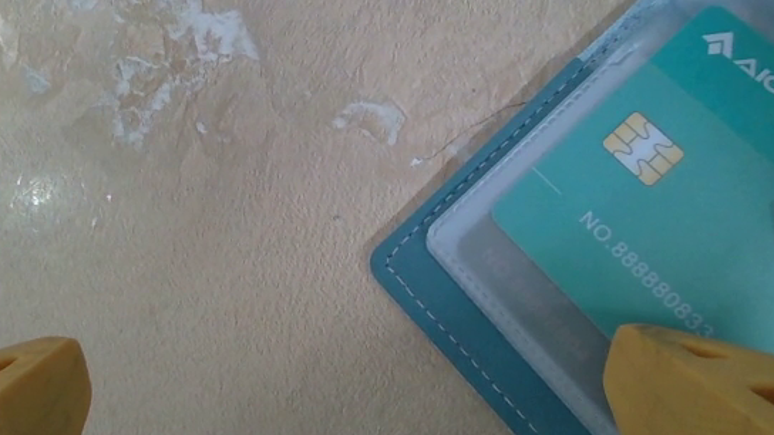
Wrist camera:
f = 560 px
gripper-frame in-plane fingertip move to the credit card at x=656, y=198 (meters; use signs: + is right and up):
(0.055, 0.023)
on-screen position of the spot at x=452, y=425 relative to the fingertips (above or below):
below
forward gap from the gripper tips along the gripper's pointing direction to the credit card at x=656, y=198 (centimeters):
1.4
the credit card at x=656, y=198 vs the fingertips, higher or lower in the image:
higher
